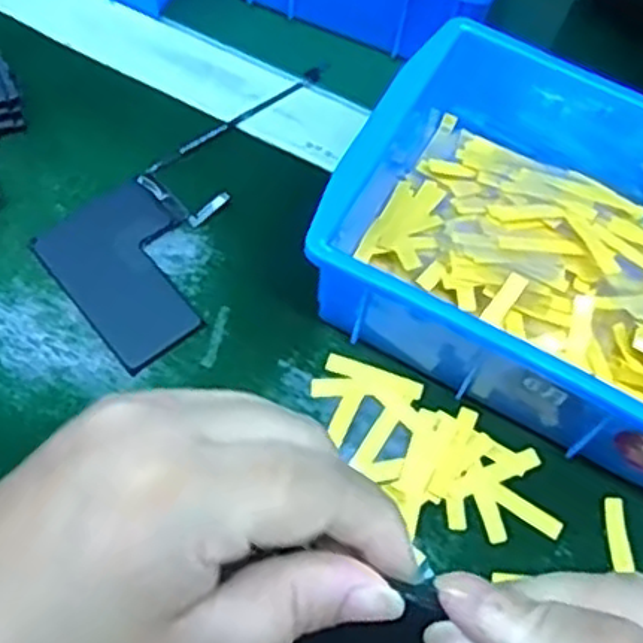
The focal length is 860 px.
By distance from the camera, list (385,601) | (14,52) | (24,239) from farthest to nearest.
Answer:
(14,52) > (24,239) > (385,601)

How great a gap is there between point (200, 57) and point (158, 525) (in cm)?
30.8

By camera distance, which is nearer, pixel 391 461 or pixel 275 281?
pixel 391 461

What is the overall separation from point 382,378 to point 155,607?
0.189 m

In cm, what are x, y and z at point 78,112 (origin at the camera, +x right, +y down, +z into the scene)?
(-11.6, -9.9, 40.2)

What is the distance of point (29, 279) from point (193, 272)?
0.069 m

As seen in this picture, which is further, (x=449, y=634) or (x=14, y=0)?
(x=14, y=0)

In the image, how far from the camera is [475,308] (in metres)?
0.341

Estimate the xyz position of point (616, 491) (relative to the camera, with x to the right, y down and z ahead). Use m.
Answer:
(0.114, 0.065, 0.339)

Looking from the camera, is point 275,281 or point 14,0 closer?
point 275,281

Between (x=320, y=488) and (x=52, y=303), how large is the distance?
0.204 meters

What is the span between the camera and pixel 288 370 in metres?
0.348

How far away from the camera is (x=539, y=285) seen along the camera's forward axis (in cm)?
34.5

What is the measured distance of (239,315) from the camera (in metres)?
0.359

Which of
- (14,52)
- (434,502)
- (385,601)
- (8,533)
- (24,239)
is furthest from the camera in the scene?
(14,52)

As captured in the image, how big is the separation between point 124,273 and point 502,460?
0.171 m

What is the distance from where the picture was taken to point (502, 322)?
34.1 cm

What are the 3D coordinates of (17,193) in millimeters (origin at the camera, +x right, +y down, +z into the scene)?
(-135, -57, 374)

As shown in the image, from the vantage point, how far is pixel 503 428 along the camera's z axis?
0.345 m

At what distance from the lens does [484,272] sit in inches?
13.55

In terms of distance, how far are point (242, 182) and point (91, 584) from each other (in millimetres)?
244

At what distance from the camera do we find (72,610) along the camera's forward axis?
170mm

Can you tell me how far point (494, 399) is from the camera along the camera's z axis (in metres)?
0.350
